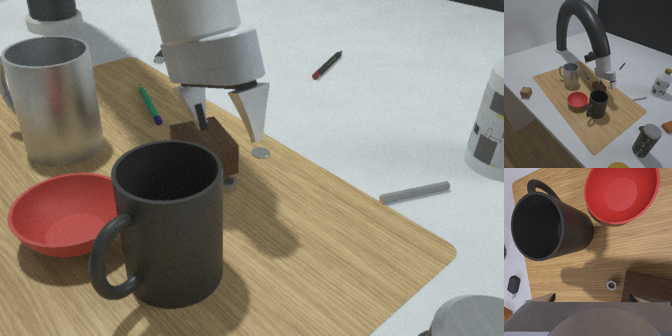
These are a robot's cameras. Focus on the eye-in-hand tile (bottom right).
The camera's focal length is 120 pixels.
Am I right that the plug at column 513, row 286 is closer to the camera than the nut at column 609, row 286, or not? no
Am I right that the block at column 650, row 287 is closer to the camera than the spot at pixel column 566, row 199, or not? yes
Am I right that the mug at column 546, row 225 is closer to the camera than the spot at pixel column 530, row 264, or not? yes
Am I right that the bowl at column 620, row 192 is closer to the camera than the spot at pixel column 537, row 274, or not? yes
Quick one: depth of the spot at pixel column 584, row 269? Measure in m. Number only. 0.227
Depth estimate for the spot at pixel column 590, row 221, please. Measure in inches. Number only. 7.9
